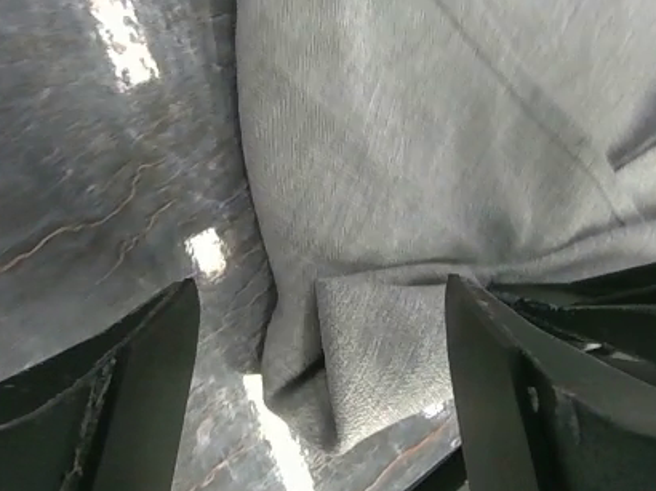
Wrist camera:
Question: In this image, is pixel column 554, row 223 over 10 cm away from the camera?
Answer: yes

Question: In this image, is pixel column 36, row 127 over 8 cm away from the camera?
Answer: yes

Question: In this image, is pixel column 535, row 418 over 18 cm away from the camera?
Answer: no

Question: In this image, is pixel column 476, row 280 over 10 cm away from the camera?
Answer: yes

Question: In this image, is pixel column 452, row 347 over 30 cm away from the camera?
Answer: no

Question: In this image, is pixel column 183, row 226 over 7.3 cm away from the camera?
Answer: yes

